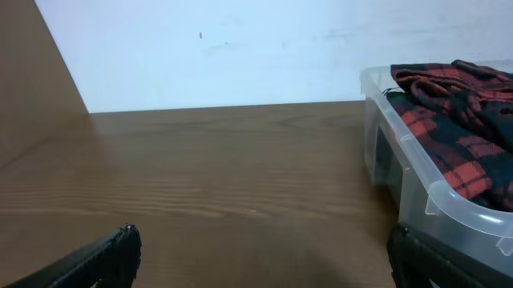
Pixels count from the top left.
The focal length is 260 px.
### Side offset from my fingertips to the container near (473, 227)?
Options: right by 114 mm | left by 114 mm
right by 114 mm

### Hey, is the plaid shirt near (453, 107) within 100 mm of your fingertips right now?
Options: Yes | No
No

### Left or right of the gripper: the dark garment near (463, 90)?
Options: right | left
right

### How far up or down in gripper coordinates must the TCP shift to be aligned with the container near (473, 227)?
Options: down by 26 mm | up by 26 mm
down by 26 mm

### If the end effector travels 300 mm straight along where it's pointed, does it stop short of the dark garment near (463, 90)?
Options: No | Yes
No

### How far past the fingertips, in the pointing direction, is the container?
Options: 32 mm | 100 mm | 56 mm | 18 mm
32 mm

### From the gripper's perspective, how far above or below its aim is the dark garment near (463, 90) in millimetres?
Up by 7 mm

